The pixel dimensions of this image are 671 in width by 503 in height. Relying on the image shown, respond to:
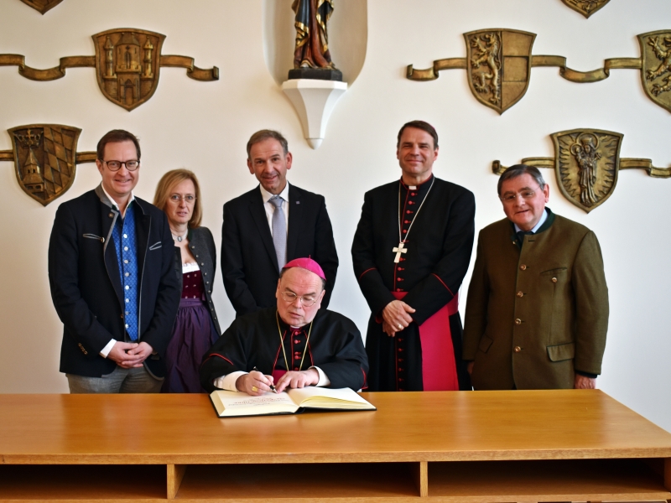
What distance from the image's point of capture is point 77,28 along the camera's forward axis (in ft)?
15.3

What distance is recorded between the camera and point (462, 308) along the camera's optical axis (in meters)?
4.94

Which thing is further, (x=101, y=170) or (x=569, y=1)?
(x=569, y=1)

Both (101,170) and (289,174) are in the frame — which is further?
(289,174)

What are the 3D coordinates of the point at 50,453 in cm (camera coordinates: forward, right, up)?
(202, -79, -56)

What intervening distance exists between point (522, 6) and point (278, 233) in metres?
2.40

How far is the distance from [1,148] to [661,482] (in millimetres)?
4226

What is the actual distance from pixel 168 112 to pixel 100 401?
2559 millimetres

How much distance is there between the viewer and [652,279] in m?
4.93

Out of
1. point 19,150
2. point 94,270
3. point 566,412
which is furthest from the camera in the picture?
point 19,150

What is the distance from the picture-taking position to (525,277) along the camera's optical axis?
3145 mm

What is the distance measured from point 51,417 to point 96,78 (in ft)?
9.43

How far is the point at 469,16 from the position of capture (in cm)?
477

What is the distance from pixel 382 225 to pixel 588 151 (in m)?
1.90

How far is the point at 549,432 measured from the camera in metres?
2.24

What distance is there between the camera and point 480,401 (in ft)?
8.58

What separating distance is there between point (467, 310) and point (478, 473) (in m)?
1.19

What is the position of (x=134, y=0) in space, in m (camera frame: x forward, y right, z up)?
(4.65, -1.28, 1.61)

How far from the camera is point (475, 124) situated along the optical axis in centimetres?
482

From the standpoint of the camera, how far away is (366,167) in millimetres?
4789

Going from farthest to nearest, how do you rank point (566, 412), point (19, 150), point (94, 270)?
point (19, 150) > point (94, 270) > point (566, 412)

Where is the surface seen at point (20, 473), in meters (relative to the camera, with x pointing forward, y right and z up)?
(2.23, -0.96, -0.68)

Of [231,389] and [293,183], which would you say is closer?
[231,389]
